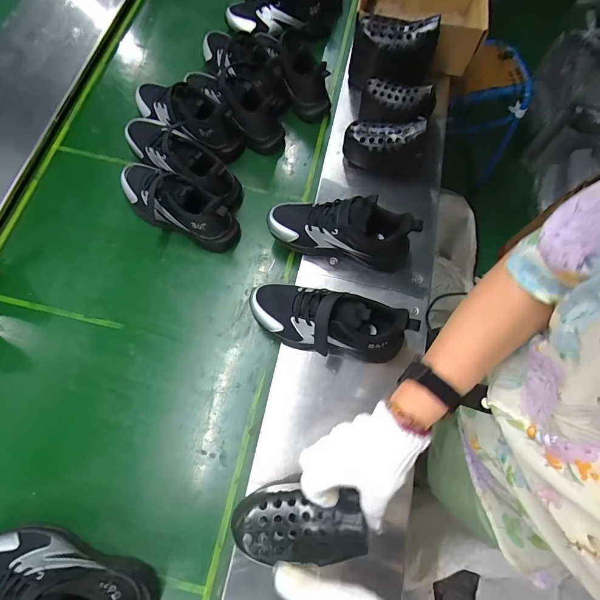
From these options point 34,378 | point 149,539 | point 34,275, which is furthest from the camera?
point 34,275

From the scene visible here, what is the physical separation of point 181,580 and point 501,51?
1.485 meters

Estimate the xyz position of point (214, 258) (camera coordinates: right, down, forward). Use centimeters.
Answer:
(-16.4, -8.0, 66.9)

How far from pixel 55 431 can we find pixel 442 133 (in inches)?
40.60

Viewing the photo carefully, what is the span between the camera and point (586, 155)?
1.172 metres

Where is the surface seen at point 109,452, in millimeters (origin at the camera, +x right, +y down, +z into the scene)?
(-294, 235, 535)

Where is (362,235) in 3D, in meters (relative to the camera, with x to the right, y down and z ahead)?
(0.098, -0.101, 0.543)

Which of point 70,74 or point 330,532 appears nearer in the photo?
point 330,532

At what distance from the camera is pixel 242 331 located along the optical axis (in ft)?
2.000

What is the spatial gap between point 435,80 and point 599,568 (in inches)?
34.47

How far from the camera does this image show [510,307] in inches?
13.10

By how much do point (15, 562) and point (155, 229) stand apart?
0.525 metres

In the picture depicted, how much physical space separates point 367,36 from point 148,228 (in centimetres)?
55.4

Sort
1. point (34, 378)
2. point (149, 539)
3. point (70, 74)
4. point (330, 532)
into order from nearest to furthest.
point (330, 532)
point (149, 539)
point (34, 378)
point (70, 74)

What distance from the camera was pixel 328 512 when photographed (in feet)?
1.230

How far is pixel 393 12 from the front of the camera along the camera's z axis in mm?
872

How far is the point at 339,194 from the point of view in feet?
2.262

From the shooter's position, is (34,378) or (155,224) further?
(155,224)

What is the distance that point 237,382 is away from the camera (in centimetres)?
57.6

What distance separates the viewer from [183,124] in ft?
2.235

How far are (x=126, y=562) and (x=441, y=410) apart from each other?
476mm

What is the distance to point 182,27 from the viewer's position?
3.492 feet

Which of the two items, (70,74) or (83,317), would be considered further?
(70,74)
